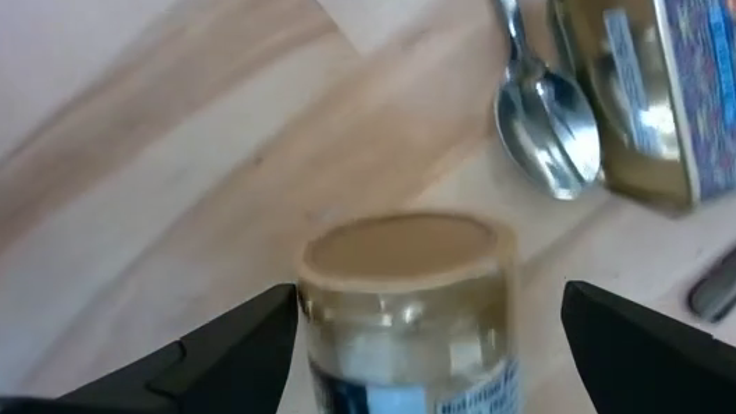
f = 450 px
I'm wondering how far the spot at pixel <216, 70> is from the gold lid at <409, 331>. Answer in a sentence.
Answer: In the real scene, the gold lid at <409, 331> and the spot at pixel <216, 70> are separated by 9.1 centimetres, point to point.
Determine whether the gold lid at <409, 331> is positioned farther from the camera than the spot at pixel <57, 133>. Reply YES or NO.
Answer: NO.
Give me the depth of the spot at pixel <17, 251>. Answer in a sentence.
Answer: The distance between the lens and the spot at pixel <17, 251> is 14.0 centimetres.
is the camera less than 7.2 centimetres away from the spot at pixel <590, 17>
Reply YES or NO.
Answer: NO.
